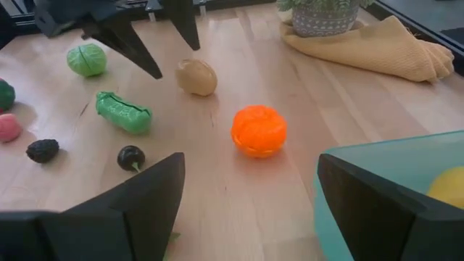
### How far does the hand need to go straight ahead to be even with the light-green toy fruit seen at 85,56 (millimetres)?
252 mm along the approach axis.

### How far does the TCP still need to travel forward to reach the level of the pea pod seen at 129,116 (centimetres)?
Roughly 14.1 cm ahead of the tips.

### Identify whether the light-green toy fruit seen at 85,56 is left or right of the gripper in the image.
Left, I think.

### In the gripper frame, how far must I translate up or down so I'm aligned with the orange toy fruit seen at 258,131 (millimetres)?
Go 21 mm down.

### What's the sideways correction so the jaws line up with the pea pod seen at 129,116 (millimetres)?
Approximately 119 mm to the left.

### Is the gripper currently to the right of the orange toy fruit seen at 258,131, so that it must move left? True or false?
false

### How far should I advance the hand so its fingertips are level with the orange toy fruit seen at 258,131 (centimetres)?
About 10.0 cm.

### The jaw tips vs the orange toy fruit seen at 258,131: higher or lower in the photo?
In the photo, the jaw tips appear lower than the orange toy fruit seen at 258,131.

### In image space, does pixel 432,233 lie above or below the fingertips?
In the picture, pixel 432,233 is below the fingertips.

